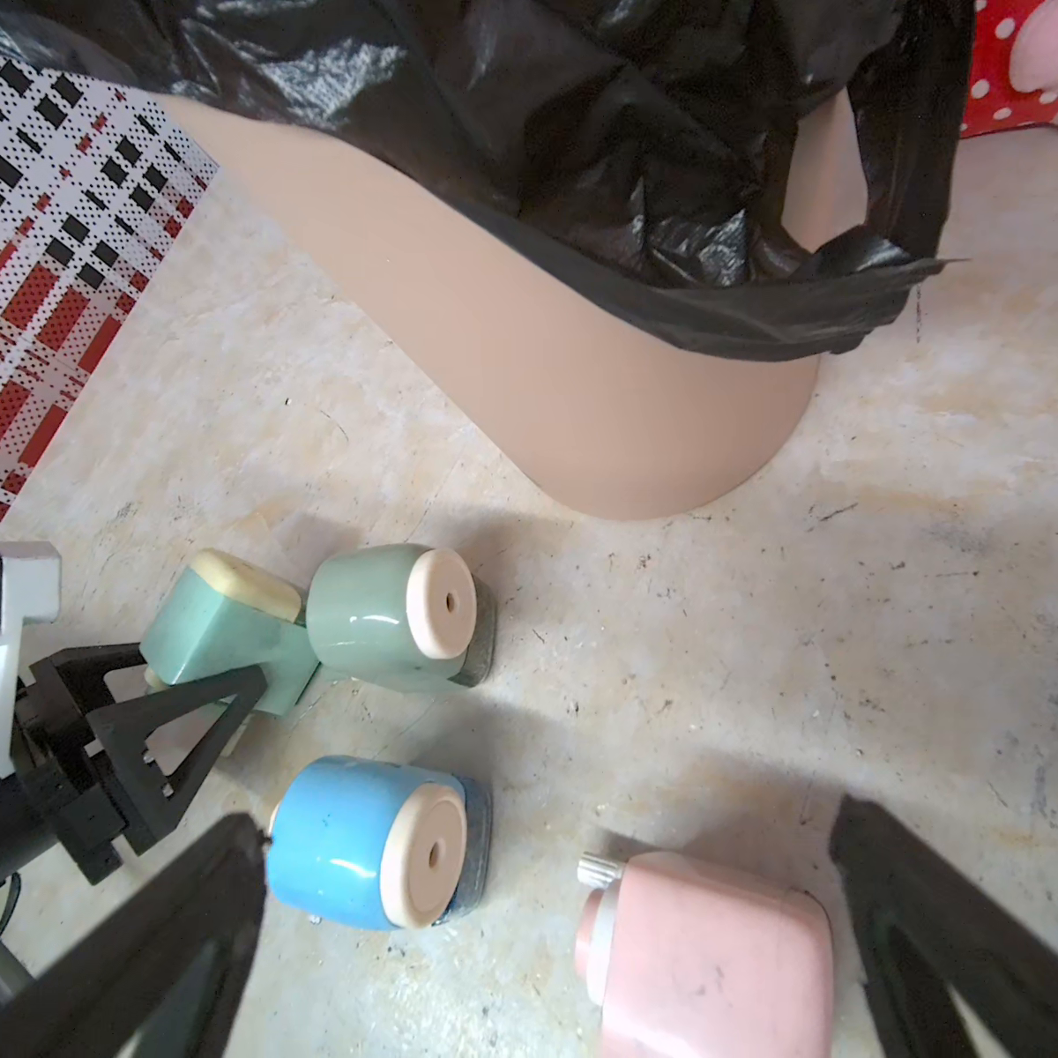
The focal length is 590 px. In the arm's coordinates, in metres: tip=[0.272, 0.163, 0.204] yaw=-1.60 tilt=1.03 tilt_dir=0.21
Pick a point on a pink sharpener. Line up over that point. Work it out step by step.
Pink sharpener: at (707, 954)
Going straight down, the gripper lands at: (681, 873)
Offset right in the picture ~ 0.007 m
Offset up in the picture ~ -0.021 m
Picture right, in the arm's axes = (cos(yaw), sin(yaw)) = (cos(-1.60), sin(-1.60)) = (-0.029, -1.000)
Picture up, in the arm's axes = (-sin(yaw), cos(yaw)) = (1.000, -0.029)
Move = offset right * picture right + offset up * picture up = 0.007 * (-0.029, -1.000) + (-0.021) * (1.000, -0.029) = (-0.021, -0.006) m
Target = tip + move = (0.272, 0.163) + (-0.021, -0.006) = (0.251, 0.157) m
Distance to move = sqrt((-0.021)**2 + (-0.006)**2) = 0.022 m
Lined up to begin with (within 0.02 m)? 0.022 >= 0.02, so no
